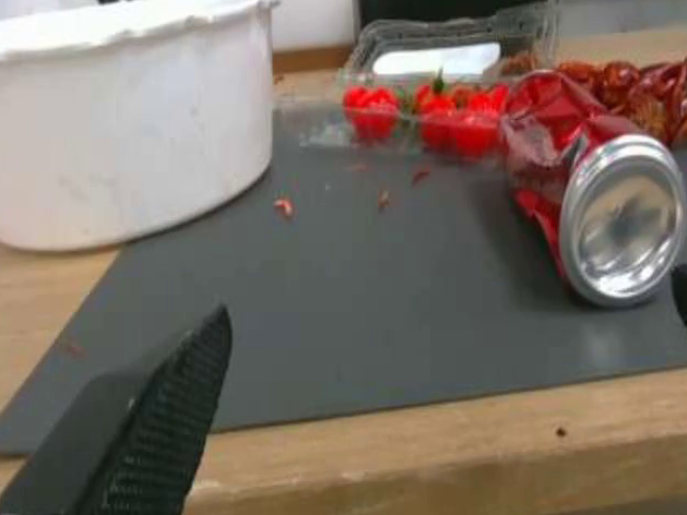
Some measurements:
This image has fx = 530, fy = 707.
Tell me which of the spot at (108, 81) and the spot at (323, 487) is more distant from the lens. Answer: The spot at (108, 81)
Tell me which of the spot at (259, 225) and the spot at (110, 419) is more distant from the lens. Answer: The spot at (259, 225)
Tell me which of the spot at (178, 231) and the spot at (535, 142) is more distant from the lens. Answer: The spot at (178, 231)
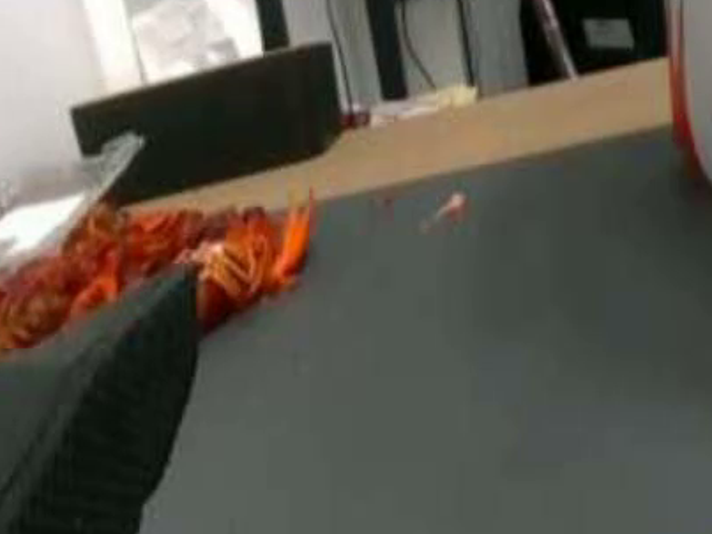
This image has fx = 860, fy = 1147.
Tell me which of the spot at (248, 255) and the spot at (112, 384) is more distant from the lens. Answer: The spot at (248, 255)
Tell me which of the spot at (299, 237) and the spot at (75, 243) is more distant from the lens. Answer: The spot at (75, 243)
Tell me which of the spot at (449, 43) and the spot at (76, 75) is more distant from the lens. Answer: The spot at (449, 43)
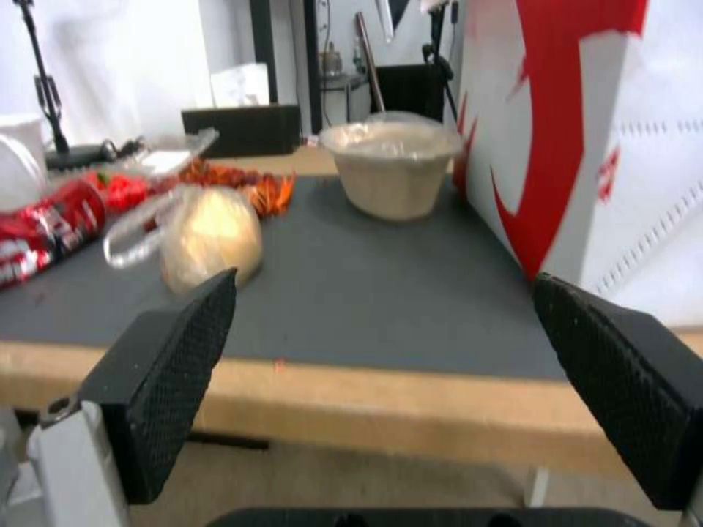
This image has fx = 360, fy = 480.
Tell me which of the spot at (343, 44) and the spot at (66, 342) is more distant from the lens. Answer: The spot at (343, 44)
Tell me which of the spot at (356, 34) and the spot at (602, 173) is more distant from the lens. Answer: The spot at (356, 34)
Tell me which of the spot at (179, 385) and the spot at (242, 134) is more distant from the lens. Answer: The spot at (242, 134)
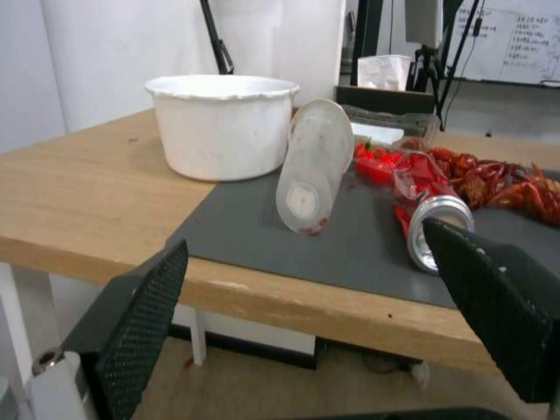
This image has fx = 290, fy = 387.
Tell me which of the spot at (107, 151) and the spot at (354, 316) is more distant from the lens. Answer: The spot at (107, 151)
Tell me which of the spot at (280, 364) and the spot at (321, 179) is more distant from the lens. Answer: The spot at (280, 364)
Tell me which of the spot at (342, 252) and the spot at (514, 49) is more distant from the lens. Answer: The spot at (514, 49)
